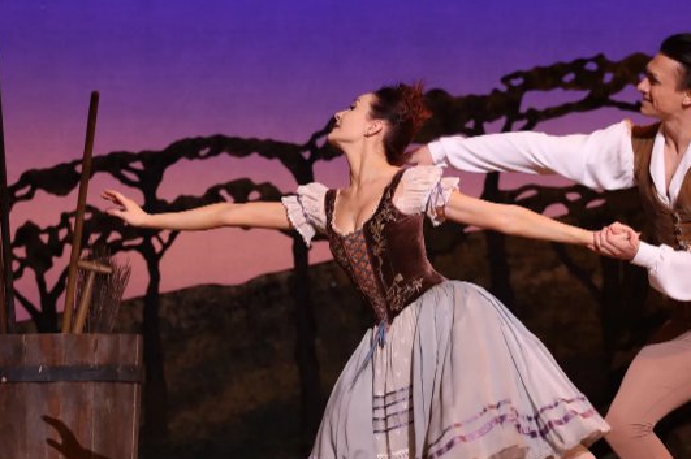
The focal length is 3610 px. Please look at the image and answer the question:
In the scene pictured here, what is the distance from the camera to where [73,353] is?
12.9 metres

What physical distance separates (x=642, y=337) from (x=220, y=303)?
9.46ft

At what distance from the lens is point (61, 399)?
1285 cm

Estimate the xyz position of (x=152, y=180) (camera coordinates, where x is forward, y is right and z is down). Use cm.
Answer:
(2003, -107, -27)

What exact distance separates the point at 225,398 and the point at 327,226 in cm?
1111

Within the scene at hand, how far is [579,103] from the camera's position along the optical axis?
63.8 ft

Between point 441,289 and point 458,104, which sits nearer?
point 441,289

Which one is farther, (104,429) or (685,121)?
(104,429)

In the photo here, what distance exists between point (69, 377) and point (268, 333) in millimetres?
9432

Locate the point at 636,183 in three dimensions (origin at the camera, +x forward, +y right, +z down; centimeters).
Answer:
(1106, 89, -14)

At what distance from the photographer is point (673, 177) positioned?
34.8ft

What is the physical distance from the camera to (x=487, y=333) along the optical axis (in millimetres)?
10083

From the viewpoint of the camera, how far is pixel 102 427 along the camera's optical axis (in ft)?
42.6

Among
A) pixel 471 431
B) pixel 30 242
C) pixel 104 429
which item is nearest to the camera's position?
pixel 471 431

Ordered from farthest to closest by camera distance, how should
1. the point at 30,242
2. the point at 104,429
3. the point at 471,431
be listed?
the point at 30,242 → the point at 104,429 → the point at 471,431

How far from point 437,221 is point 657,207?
0.66 metres

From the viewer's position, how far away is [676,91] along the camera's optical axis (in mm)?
10539

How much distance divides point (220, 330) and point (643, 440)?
37.8ft

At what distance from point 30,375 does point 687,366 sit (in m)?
3.01

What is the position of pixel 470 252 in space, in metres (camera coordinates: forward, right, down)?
(21.46, 0.74, 0.14)

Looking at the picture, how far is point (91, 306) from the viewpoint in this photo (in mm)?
14157

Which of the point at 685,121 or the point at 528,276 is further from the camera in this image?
the point at 528,276

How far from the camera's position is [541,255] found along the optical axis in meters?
21.7
